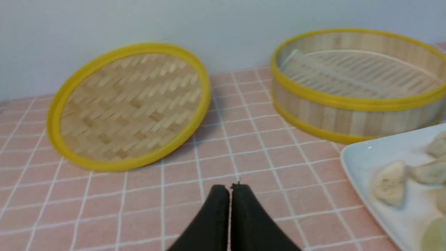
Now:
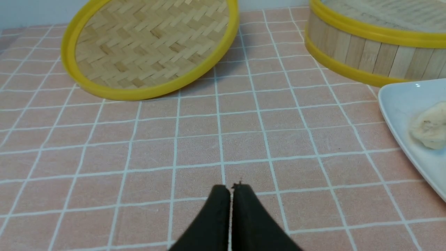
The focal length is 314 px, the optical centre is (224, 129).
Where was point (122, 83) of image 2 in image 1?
[108, 155]
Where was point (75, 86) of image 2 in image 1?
[62, 160]
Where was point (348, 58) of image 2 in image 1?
[311, 120]
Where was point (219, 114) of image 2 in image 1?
[201, 180]
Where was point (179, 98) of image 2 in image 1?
[162, 166]
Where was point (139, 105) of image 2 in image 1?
[125, 176]
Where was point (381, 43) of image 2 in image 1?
[337, 108]
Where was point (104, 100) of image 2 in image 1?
[91, 173]
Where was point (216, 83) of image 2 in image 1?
[195, 148]
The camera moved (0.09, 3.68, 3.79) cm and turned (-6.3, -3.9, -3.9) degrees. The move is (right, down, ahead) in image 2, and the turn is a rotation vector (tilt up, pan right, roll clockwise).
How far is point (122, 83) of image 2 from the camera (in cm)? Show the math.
In image 1: (108, 155)
Lens distortion: small
Without the rotation = (108, 155) rotated by (6.3, 3.9, 3.9) degrees = (132, 113)
Shift in y = 113 − 83 = 30 px
Pixels from centre = 113 − 129 = -16 px
Depth = (focal length × move down − pixels from centre × move ahead) / shift = (314 × 3.68 − (-16) × 3.79) / 30 = (1155.52 − (-60.64)) / 30 = 1216.16 / 30 = 40.5 cm
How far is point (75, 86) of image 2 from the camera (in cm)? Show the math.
In image 1: (62, 160)
Lens distortion: small
Without the rotation = (62, 160) rotated by (6.3, 3.9, 3.9) degrees = (88, 115)
Shift in y = 115 − 86 = 29 px
Pixels from centre = 115 − 129 = -14 px
Depth = (focal length × move down − pixels from centre × move ahead) / shift = (314 × 3.68 − (-14) × 3.79) / 29 = (1155.52 − (-53.06)) / 29 = 1208.58 / 29 = 41.7 cm
